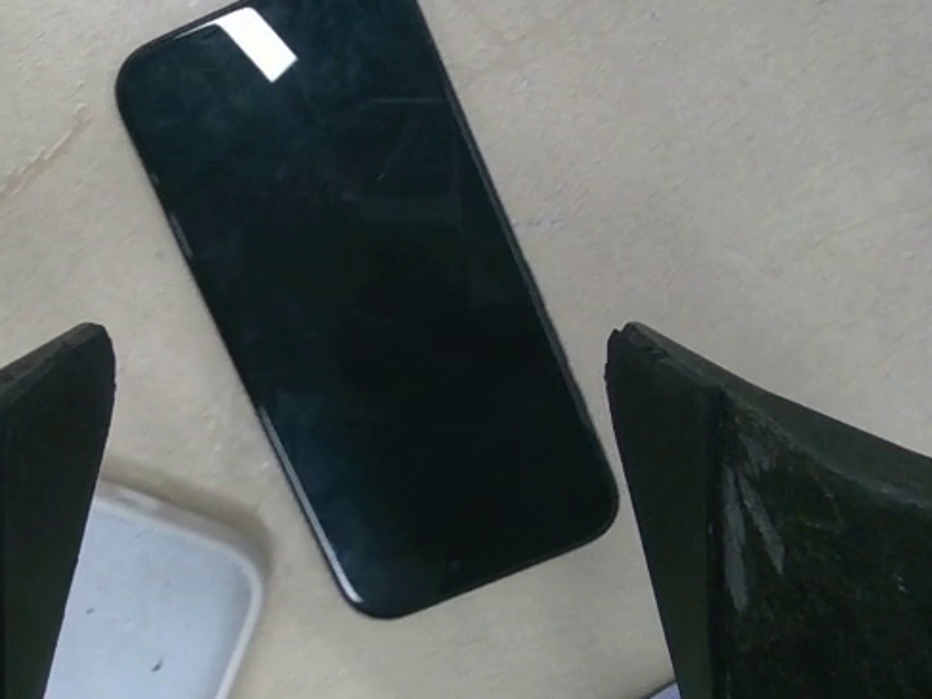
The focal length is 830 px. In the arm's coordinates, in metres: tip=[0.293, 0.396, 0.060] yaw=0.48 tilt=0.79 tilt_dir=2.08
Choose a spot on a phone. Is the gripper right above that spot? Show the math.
Phone: pixel (289, 107)
Where the gripper would land: (367, 302)
Gap right in the picture ≈ -0.017 m
Gap up in the picture ≈ 0.044 m
Picture right, in the arm's axes = (cos(yaw), sin(yaw)) = (cos(0.48), sin(0.48)) = (0.887, 0.462)
Picture up, in the arm's axes = (-sin(yaw), cos(yaw)) = (-0.462, 0.887)
Move = gap right * picture right + gap up * picture up = -0.017 * (0.887, 0.462) + 0.044 * (-0.462, 0.887) = (-0.035, 0.031) m
Target = tip + move = (0.293, 0.396) + (-0.035, 0.031) = (0.258, 0.427) m
Distance to move = sqrt((-0.035)^2 + 0.031^2) = 0.047 m
Lined up (within 0.02 m)? 0.047 >= 0.02, so no
